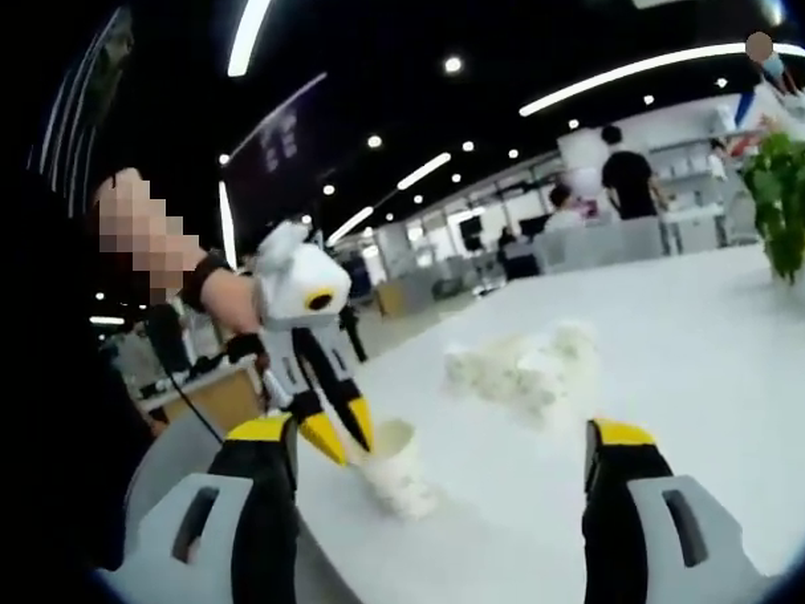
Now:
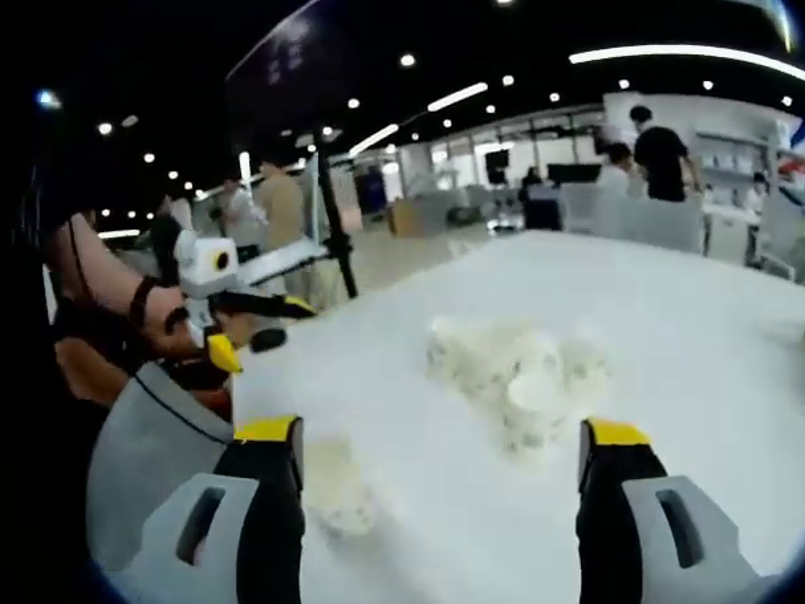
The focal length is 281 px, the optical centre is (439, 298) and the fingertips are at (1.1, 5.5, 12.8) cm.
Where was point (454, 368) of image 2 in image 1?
[471, 377]
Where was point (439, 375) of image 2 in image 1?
[460, 387]
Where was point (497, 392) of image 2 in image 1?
[511, 386]
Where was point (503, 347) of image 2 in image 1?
[508, 348]
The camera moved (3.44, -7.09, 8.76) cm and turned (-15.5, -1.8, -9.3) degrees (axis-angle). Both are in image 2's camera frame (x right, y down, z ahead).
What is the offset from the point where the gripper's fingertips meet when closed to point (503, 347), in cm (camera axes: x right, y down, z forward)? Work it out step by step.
Same point in image 1: (508, 348)
Lens distortion: small
Corrected for the turn = (508, 348) rotated by (15.5, 1.8, 9.3) degrees = (513, 283)
Parallax in y = 283 - 347 = -64 px
Pixels from centre = 283 - 298 = -15 px
Depth = (focal length · move down - pixels from centre · move ahead) / parallax = (281 · (-7.09) - (-15) · 8.76) / (-64) = (-1992.29 - (-131.4)) / (-64) = -1860.89 / (-64) = 29.1 cm
Right of the camera ≈ 6.8 cm
Down from the camera ≈ 5.1 cm
From the fingertips = (right, down, depth) - fingertips = (6.8, 5.1, 29.1) - (1.1, 5.5, 12.8) = (5.7, -0.4, 16.3) cm
Is that point where the fingertips would close? no
